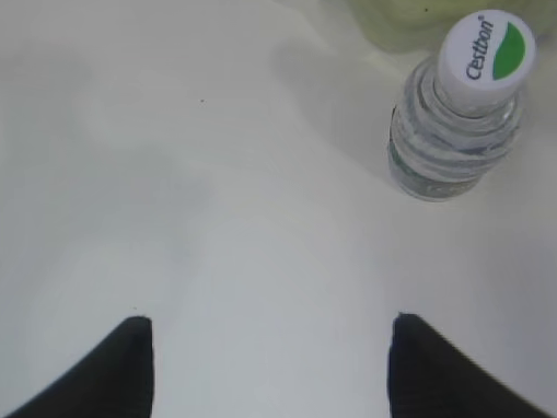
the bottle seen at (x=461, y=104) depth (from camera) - 209 millimeters.
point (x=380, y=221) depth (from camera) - 369 millimeters.
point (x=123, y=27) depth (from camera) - 425 millimeters.
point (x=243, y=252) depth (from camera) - 384 millimeters.
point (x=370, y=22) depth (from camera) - 388 millimeters.
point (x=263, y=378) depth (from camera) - 370 millimeters.
